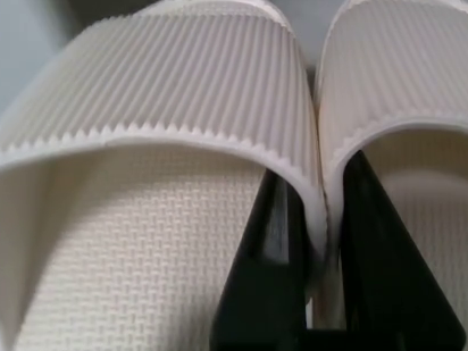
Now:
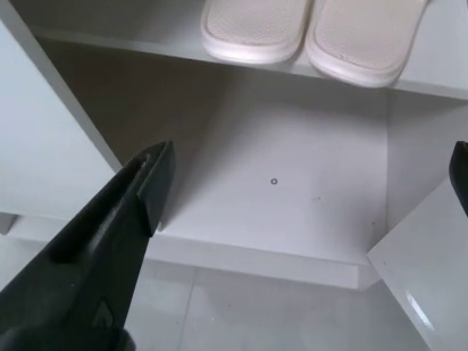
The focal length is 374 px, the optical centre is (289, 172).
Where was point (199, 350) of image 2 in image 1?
out of view
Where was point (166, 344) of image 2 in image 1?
out of view
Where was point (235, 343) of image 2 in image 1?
out of view
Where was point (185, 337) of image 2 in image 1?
out of view
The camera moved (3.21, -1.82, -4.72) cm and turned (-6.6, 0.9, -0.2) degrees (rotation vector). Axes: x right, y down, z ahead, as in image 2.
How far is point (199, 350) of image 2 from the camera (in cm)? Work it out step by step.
Same point in image 1: out of view, so can't triangulate
Depth by eye ≈ 46.8 cm
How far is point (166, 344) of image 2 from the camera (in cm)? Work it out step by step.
Same point in image 1: out of view, so can't triangulate
Depth by eye ≈ 47.2 cm
